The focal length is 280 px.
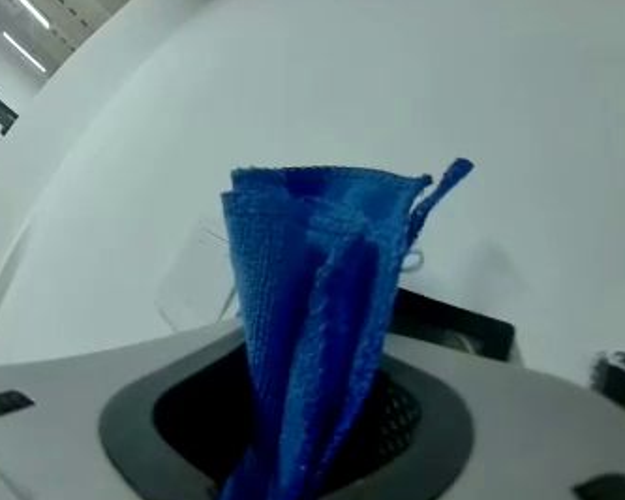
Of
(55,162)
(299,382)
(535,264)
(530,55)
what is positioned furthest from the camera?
(55,162)

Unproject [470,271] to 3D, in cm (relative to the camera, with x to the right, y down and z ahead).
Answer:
(6.6, 1.1, 11.3)

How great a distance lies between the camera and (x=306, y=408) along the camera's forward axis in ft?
0.250

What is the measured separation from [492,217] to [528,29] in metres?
0.154

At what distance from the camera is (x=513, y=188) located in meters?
0.113

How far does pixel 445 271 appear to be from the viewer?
4.67 inches

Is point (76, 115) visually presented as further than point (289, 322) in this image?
Yes

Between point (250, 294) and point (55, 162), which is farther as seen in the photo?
point (55, 162)

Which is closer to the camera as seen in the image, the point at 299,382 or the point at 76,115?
the point at 299,382

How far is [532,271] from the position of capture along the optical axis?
3.91 inches

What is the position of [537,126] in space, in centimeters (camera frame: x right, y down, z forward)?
(11.7, -5.7, 11.4)

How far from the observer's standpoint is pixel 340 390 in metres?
0.079

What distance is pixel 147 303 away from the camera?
0.730 feet

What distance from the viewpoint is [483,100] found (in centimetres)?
13.6

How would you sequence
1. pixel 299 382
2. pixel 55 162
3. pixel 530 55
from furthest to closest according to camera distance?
pixel 55 162, pixel 530 55, pixel 299 382

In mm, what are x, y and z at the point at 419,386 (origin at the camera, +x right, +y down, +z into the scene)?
(28, 37, 73)

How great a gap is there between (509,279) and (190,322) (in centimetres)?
17.6

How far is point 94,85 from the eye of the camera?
3.001 ft

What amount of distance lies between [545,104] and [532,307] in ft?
0.353

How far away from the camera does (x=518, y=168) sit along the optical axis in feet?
0.375

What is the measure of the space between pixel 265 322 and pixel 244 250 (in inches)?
0.79

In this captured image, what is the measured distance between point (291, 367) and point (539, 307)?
9.2 cm

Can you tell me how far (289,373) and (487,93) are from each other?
0.575ft
